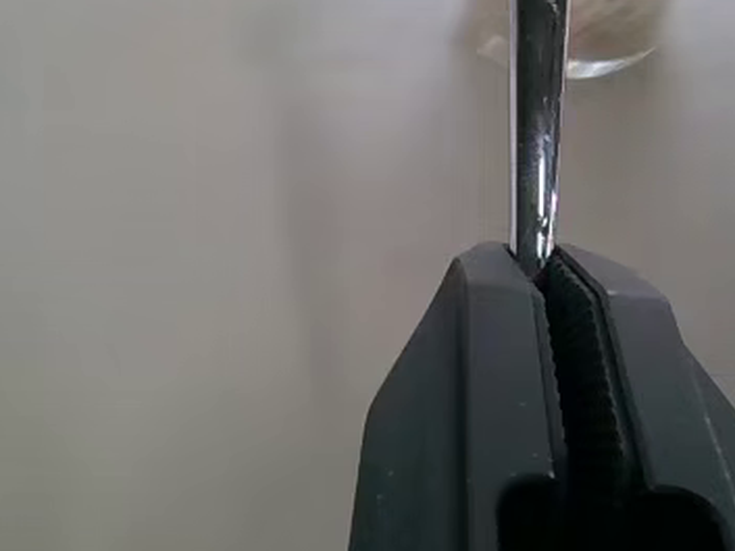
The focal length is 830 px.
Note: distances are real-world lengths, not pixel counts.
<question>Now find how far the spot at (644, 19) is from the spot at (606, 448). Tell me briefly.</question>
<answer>Somewhere around 0.185 m.</answer>
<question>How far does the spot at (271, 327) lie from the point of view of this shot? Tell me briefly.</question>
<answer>0.155 m from the camera.</answer>
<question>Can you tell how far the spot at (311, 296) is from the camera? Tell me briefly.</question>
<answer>Approximately 0.160 m.</answer>
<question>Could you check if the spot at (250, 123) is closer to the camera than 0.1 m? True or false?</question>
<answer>False</answer>
